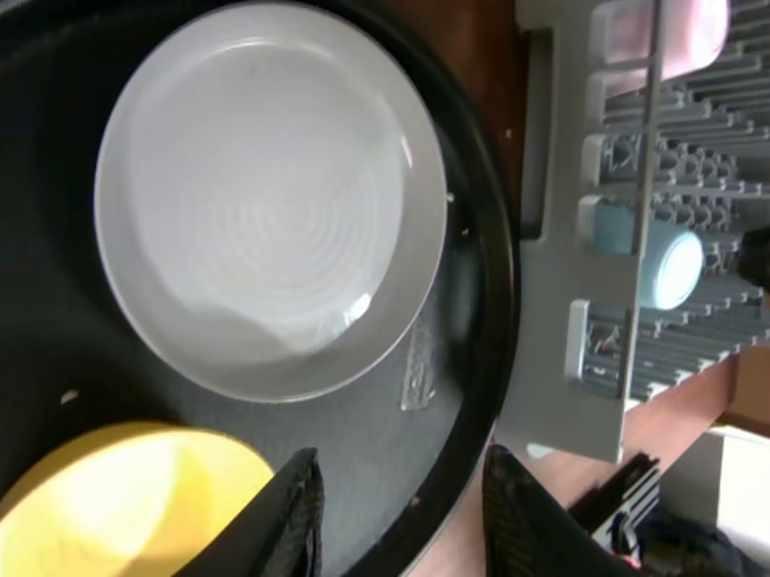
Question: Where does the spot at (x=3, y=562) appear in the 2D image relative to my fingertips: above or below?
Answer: In the 2D image, the spot at (x=3, y=562) is below the fingertips.

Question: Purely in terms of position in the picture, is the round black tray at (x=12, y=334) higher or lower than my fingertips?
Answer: The round black tray at (x=12, y=334) is higher in the picture.

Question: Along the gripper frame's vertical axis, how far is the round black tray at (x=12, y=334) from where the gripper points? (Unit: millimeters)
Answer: It's 31 mm down.

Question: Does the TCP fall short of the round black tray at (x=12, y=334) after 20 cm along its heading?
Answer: No.

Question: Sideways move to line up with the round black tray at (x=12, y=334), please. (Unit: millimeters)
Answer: My estimate is 152 mm left.

